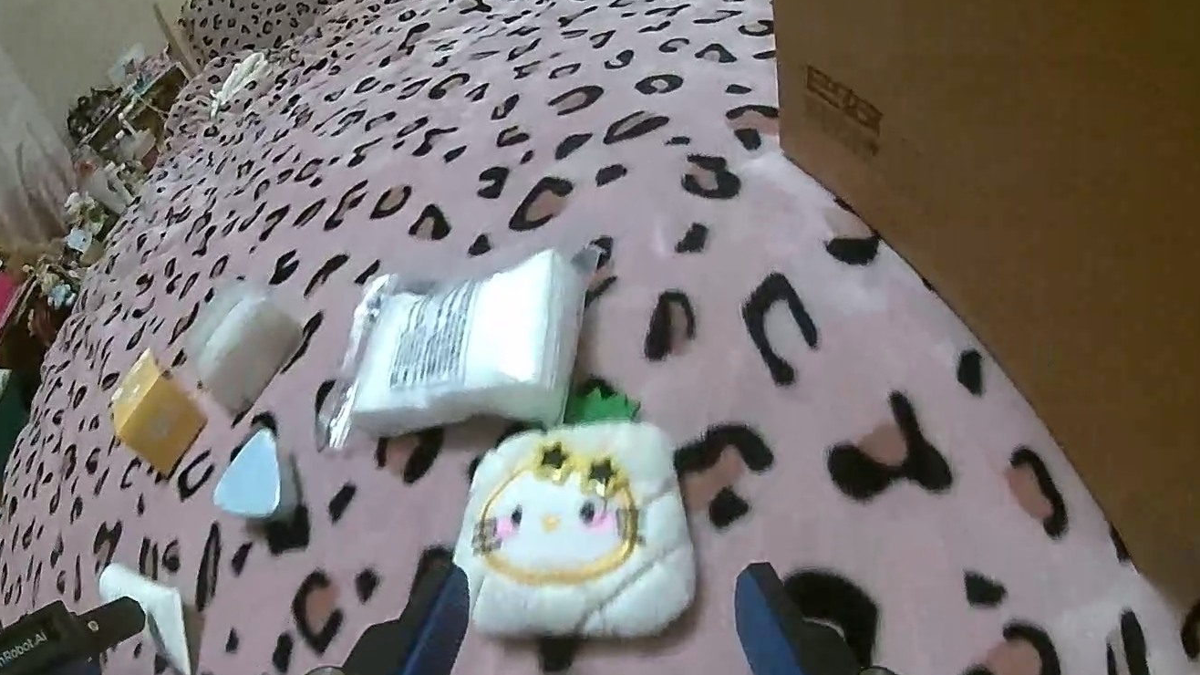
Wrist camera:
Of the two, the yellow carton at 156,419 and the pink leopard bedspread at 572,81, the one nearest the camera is the yellow carton.
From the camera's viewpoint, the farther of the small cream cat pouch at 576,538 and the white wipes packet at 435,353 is the white wipes packet.
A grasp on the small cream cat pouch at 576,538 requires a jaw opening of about 6.9 cm.
